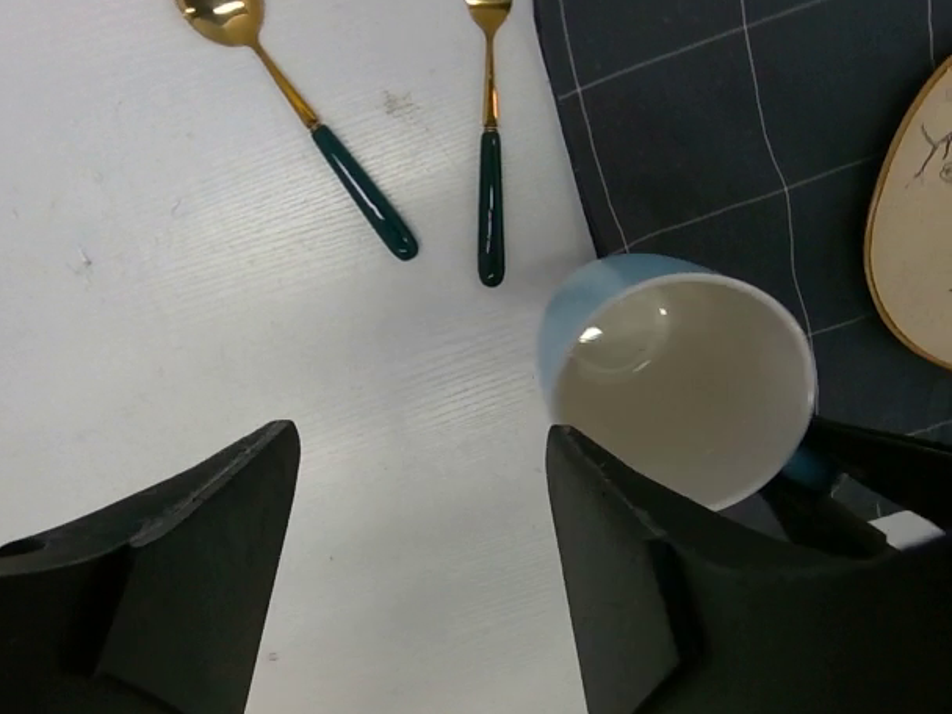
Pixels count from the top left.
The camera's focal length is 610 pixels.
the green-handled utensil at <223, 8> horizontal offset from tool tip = 0.10 metres left
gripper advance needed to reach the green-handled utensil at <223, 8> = 0.24 metres
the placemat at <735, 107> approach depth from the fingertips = 0.23 metres
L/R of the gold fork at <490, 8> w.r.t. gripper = Right
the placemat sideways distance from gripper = 0.16 metres right
